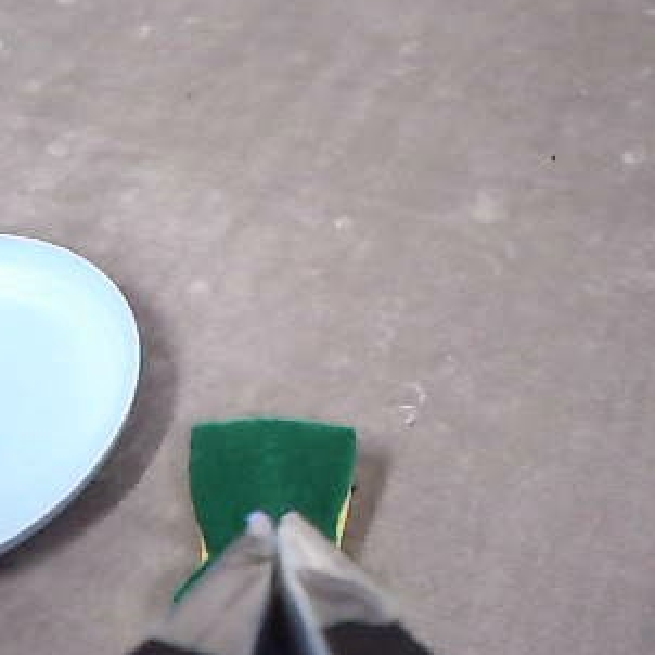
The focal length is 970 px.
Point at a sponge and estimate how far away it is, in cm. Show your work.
Pixel: (272, 465)
Edge pixels: (193, 505), (345, 519)
Apparent span = sqrt((345 - 193)**2 + (519 - 505)**2) = 153 px
Real span ~ 6.0 cm
Depth = focal length * real span / apparent span = 970 * 6.0 / 153 = 38.0 cm
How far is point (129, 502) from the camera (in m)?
0.413
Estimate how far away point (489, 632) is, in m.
0.360
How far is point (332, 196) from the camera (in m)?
0.530
